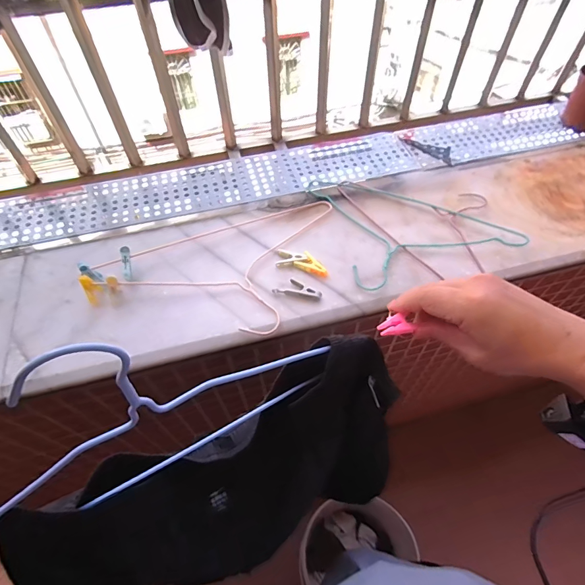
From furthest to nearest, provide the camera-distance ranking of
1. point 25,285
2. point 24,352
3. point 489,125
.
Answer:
point 489,125, point 25,285, point 24,352

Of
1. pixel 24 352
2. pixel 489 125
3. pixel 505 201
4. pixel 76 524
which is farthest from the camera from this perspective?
pixel 489 125

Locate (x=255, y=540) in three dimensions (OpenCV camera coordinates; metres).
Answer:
(-0.042, 0.287, 0.433)

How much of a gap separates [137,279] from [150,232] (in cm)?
11.9

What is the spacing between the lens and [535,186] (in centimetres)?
78.3

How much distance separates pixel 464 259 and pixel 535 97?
753 millimetres

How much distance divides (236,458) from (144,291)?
1.208 ft

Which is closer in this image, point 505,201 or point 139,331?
point 139,331

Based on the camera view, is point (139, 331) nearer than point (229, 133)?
Yes

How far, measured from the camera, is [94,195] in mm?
786

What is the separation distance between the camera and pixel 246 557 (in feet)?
1.411

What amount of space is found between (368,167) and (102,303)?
1.969 feet

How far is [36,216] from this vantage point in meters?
0.756

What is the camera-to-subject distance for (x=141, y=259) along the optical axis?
0.678 meters

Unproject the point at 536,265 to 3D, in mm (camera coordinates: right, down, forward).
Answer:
(436, -48, 667)

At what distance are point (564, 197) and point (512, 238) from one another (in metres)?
0.223

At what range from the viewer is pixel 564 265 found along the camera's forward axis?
0.687 metres

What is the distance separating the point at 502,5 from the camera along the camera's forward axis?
81.4cm

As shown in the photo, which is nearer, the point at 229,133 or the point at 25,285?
the point at 25,285

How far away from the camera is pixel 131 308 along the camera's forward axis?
61.9 centimetres

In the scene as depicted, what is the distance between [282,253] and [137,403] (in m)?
0.458

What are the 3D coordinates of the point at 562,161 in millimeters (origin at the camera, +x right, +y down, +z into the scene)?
(616, -300, 852)

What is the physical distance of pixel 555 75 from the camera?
1.008 metres
